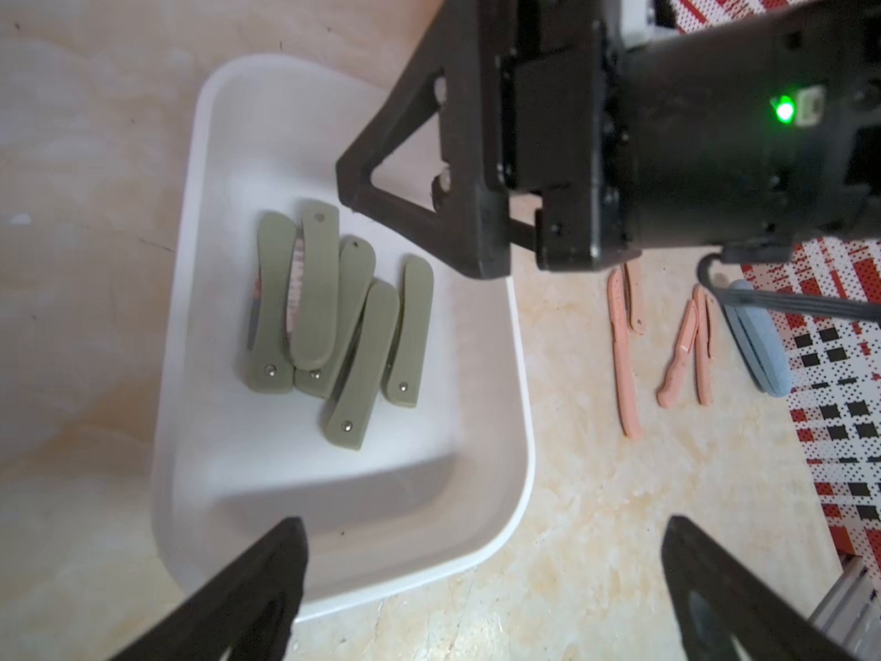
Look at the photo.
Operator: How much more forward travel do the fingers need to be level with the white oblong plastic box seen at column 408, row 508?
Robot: around 0.092 m
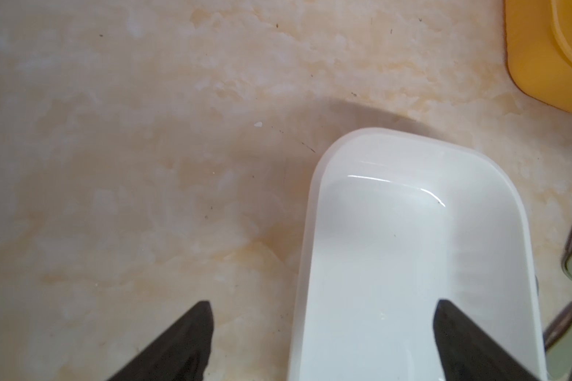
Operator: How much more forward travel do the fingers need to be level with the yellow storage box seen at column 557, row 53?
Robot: around 0.216 m
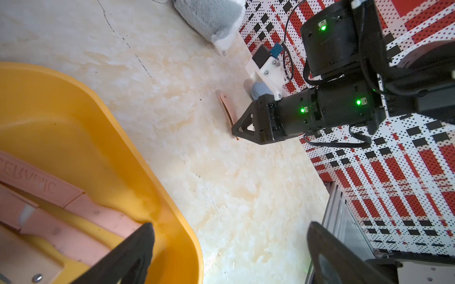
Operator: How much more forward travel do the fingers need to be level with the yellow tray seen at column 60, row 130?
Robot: around 0.095 m
